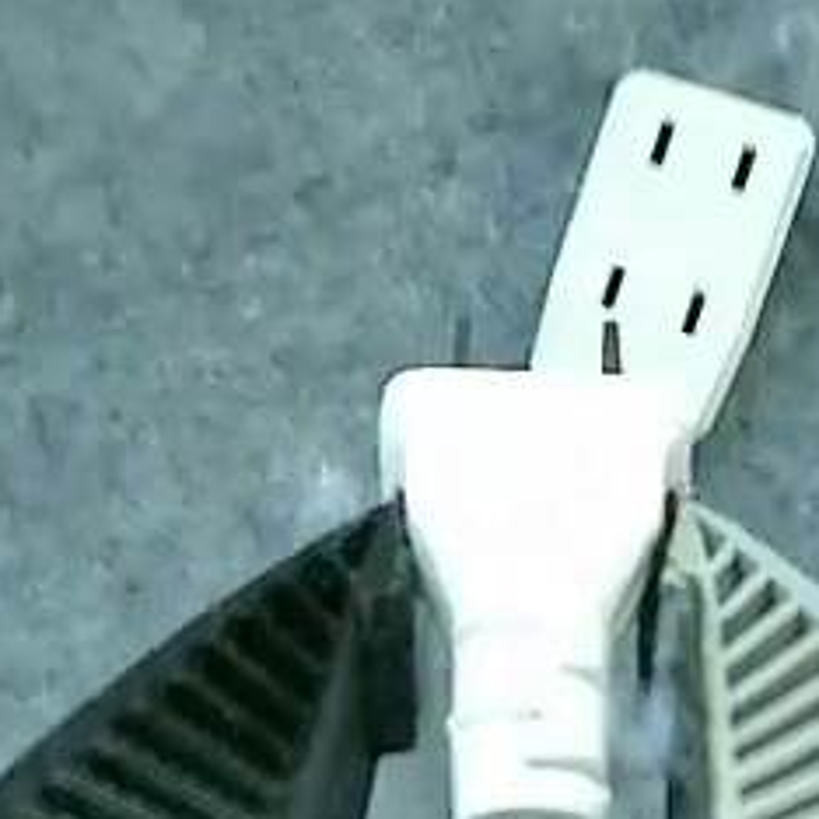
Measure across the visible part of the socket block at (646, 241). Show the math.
Physical size ≈ 2.9 cm
Edge pixels: (572, 215), (767, 283)
Size in the image = sqrt((767 - 572)^2 + (283 - 215)^2) = 207 px
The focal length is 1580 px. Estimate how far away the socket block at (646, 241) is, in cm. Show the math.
Depth = focal length * physical size / size in the image = 1580 * 2.9 / 207 = 22.1 cm
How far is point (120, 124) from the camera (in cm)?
24.8
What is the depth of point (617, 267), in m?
0.22
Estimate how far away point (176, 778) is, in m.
0.10
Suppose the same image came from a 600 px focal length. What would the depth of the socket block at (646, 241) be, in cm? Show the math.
Depth = focal length * physical size / size in the image = 600 * 2.9 / 207 = 8.4 cm
